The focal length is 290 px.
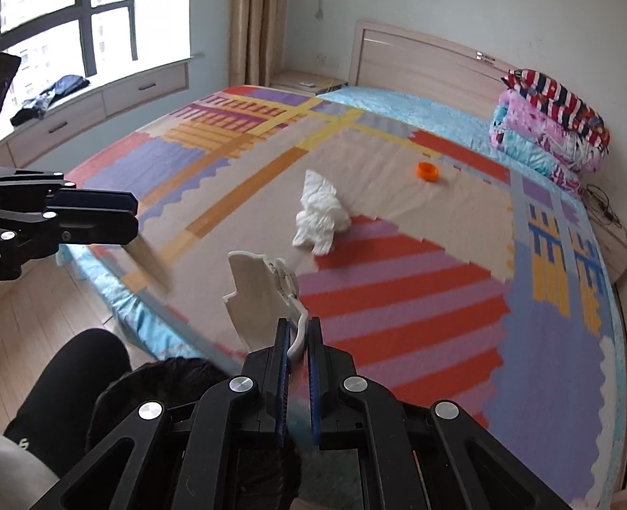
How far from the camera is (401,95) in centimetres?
164.9

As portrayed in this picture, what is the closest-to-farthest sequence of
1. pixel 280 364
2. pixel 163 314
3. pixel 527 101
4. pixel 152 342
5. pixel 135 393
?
1. pixel 280 364
2. pixel 163 314
3. pixel 135 393
4. pixel 152 342
5. pixel 527 101

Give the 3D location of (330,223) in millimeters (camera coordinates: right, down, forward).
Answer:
(15, -28, 257)

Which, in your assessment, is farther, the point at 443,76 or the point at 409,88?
the point at 409,88

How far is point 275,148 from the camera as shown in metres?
0.372

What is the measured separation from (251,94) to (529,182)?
22.12 inches

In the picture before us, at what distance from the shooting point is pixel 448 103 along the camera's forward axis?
1583 millimetres

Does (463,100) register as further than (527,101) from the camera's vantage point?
Yes

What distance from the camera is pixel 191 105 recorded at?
1.612 ft

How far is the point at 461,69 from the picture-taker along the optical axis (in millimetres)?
1380

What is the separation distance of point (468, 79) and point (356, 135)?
5.349 feet

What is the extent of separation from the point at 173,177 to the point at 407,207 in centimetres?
27.7

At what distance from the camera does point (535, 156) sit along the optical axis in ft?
3.593

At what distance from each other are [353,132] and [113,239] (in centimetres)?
38.9

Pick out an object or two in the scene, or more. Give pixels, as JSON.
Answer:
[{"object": "window seat", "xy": [67, 111]}, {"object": "packet", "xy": [150, 260]}]

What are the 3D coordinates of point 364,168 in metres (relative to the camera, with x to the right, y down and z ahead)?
(0.064, -0.109, 0.352)

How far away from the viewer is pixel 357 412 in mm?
71

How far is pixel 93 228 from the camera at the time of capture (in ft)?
0.361
